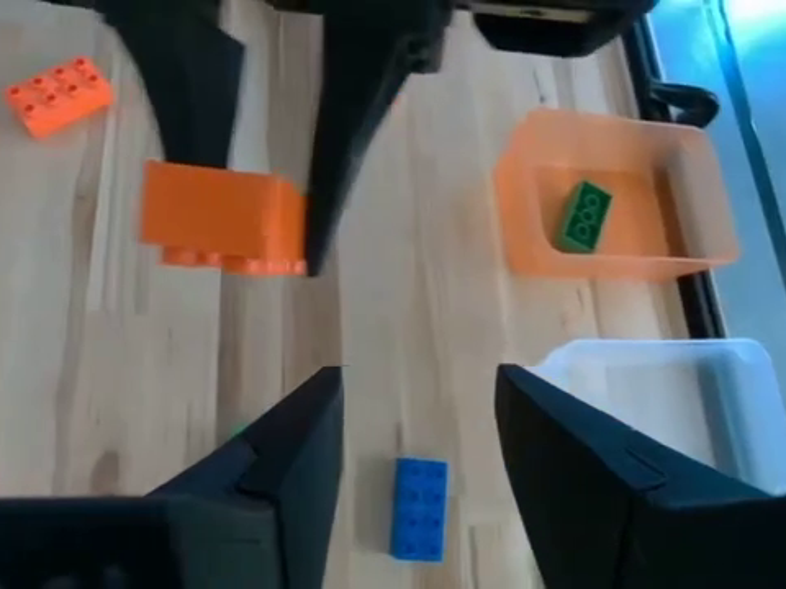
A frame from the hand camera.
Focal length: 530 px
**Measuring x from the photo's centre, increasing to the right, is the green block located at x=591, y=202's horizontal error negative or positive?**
positive

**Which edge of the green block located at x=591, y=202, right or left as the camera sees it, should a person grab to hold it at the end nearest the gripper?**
left

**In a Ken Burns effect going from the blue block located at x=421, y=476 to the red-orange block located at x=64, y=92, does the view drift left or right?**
left

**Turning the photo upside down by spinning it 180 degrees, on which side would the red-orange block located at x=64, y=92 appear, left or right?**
right

